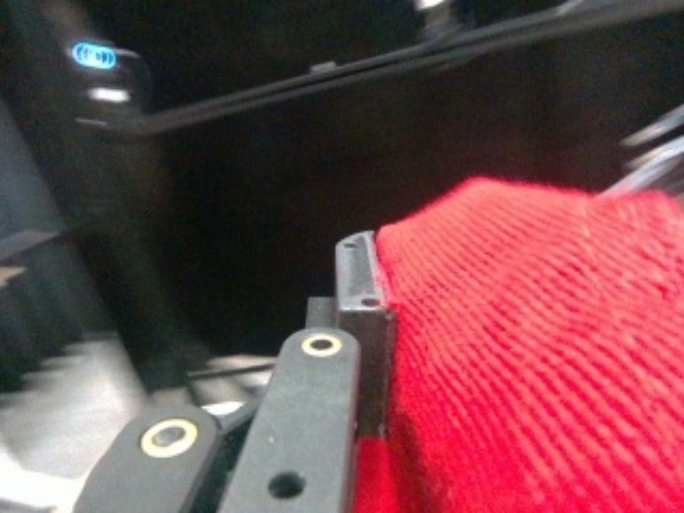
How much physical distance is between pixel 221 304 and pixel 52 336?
3.950 feet

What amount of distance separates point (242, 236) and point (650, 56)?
3.456 feet

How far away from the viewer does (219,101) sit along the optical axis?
1118 mm

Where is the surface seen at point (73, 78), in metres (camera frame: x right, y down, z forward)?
(-0.701, -0.467, 1.186)

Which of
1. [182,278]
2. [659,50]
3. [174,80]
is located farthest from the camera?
[182,278]

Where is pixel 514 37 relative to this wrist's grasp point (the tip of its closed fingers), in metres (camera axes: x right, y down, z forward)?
(0.327, -0.434, 0.792)

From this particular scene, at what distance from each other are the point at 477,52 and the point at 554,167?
0.301 m

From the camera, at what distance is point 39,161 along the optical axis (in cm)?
121.8

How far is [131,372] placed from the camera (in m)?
1.490

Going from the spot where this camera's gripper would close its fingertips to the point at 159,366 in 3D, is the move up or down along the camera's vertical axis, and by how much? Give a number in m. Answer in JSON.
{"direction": "down", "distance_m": 0.358}

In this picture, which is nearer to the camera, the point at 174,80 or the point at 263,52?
the point at 263,52

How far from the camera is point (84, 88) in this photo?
1.202m

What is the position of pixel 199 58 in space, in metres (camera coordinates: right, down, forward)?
(-0.367, -0.510, 1.181)

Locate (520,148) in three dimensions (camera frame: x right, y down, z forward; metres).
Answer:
(0.390, -0.236, 1.019)

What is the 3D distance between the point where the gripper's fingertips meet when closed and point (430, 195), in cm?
104.8

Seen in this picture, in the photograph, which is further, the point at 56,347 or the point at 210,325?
the point at 56,347

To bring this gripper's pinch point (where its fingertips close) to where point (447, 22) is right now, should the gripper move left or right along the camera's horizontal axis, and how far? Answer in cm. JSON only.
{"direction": "right", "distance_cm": 20.3}

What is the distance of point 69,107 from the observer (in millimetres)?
1208

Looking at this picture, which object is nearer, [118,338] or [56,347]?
[118,338]

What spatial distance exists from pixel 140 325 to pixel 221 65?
836 millimetres

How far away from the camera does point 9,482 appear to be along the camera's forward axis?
1.475 m

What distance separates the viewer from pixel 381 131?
43.36 inches

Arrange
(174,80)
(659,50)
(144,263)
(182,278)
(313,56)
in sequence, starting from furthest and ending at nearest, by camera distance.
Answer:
(182,278) → (144,263) → (174,80) → (313,56) → (659,50)

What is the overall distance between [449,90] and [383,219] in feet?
1.137

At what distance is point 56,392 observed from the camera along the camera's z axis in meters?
2.038

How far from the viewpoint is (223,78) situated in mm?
1183

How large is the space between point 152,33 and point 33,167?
0.479 m
